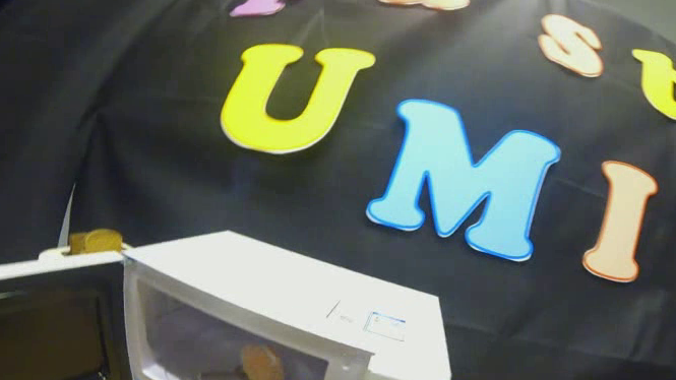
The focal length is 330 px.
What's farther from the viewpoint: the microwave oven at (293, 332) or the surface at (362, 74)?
the surface at (362, 74)
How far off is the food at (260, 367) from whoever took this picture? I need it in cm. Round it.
The depth is 41 cm.
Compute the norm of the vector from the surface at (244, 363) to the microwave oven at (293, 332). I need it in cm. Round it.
I get 24 cm.
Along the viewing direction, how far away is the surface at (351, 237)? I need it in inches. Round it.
I'd estimate 25 in.
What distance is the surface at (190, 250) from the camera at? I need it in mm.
Maybe 435 mm.
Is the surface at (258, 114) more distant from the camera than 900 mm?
No.
